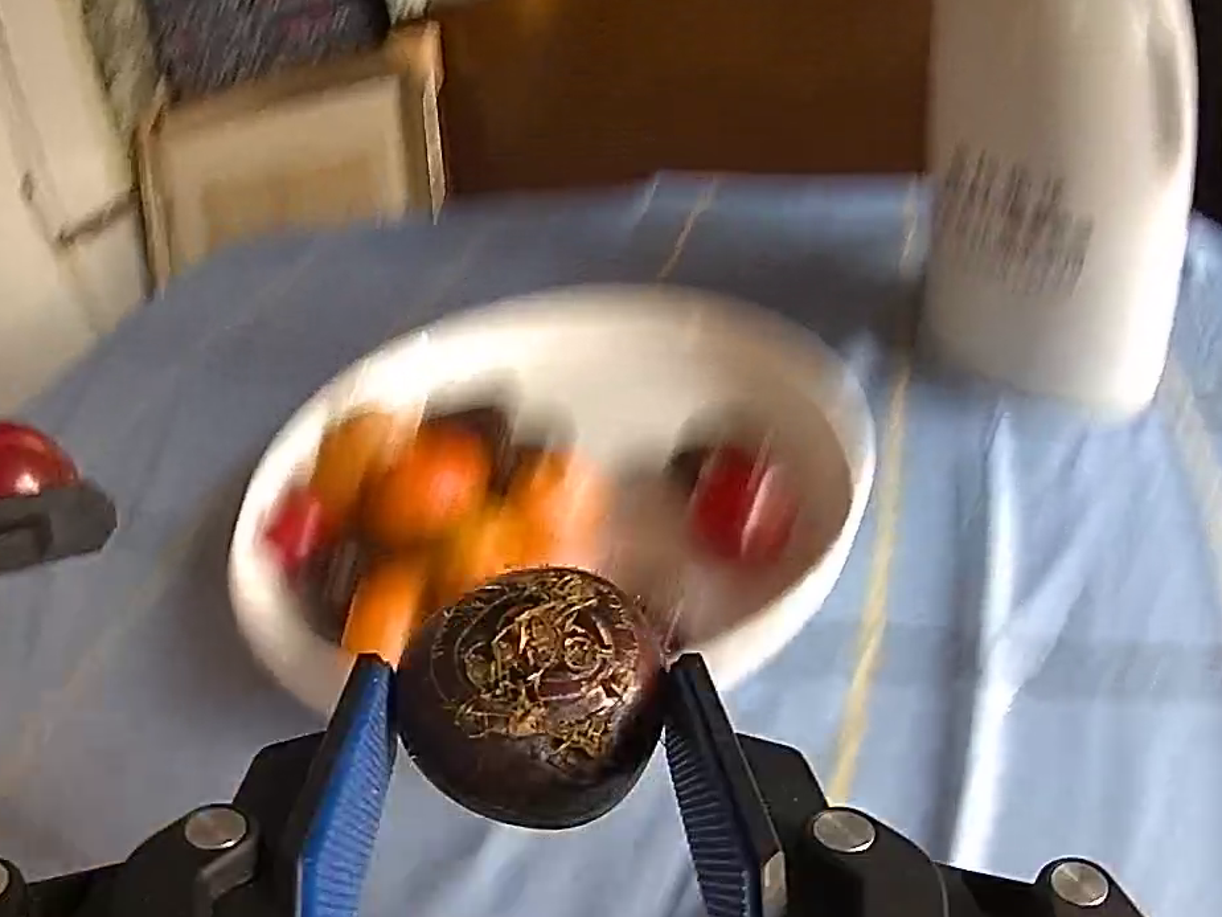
[request] If I push the tall white thermos jug from its left side, will it move toward the centre or away from the centre of the photo?
[reply] Away from the centre
[request] After mirroring the image left-to-right, is the tall white thermos jug on the right or left side?
[reply] Left
[request] If you slide a card upward over the picture from the bottom, which of the dark chestnut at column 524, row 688 or the tall white thermos jug disappears later?
[reply] The tall white thermos jug
[request] If the tall white thermos jug and the dark chestnut swapped places, would the tall white thermos jug look bigger to the camera afterward?
[reply] Yes
